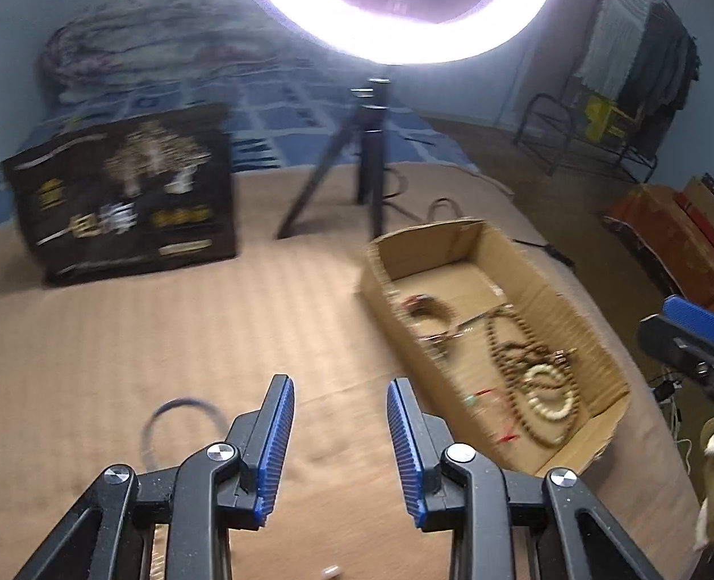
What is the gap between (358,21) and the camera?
8.41 inches

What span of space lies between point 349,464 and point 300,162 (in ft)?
1.468

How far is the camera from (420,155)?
0.623 m

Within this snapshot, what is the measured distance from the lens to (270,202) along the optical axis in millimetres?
425

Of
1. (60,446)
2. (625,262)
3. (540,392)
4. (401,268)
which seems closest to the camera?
(60,446)

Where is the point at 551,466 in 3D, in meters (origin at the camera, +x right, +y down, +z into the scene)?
(0.173, 0.152, 0.244)

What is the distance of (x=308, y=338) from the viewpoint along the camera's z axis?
0.308 m

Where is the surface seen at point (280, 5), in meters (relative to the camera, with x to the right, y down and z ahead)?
(-0.051, -0.205, 0.185)

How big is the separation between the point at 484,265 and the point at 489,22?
0.884ft

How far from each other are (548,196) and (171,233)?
1.596m

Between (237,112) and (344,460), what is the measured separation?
685 mm

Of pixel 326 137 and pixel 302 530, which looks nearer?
pixel 302 530

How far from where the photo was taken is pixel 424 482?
0.071m

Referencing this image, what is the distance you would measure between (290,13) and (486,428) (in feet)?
1.056

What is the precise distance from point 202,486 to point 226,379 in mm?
219

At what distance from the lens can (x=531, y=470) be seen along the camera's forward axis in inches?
9.78

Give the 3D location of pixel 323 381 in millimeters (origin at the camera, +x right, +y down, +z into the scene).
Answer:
(-27, 76, 282)

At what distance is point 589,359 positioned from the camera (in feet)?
0.975

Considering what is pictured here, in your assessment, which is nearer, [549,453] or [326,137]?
[549,453]

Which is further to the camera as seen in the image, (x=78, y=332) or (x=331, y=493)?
(x=78, y=332)

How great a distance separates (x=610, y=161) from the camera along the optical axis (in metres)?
2.238

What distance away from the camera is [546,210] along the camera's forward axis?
131.9 centimetres

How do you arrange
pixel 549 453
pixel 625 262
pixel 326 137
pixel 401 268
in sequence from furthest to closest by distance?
pixel 625 262
pixel 326 137
pixel 401 268
pixel 549 453
